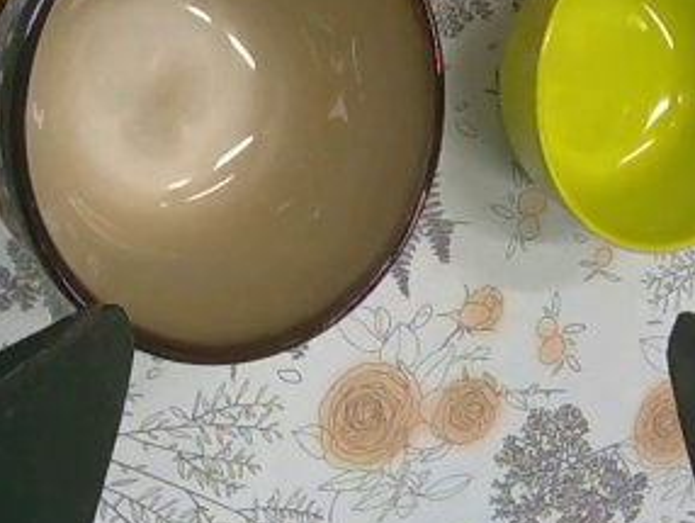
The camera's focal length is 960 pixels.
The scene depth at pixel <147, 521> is 32.0 centimetres.
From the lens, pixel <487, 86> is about 33.5 centimetres away.
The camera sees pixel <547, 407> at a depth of 37.9 centimetres.
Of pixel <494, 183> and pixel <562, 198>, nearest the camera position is pixel <562, 198>.
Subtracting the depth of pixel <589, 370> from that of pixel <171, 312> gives -16.0 centimetres.
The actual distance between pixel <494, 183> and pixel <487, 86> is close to 3.6 centimetres.
